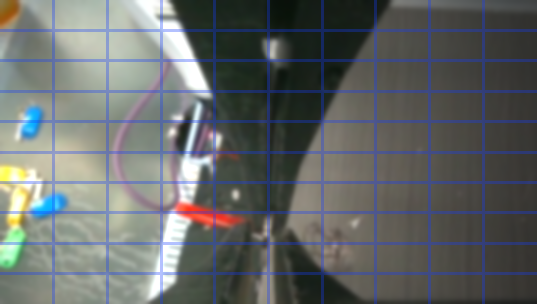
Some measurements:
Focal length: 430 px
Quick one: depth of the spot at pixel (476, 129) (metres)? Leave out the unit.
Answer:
0.533
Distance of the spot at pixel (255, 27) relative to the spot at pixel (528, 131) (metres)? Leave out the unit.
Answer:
0.525
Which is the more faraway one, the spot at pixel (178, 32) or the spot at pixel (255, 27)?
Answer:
spot at pixel (178, 32)
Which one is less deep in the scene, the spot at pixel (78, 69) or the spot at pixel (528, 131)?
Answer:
spot at pixel (528, 131)
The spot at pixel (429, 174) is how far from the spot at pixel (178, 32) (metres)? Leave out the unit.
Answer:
0.328
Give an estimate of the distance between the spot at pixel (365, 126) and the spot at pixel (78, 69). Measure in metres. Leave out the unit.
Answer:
0.431
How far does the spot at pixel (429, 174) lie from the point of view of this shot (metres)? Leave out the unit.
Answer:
0.519
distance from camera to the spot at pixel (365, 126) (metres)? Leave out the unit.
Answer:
0.555
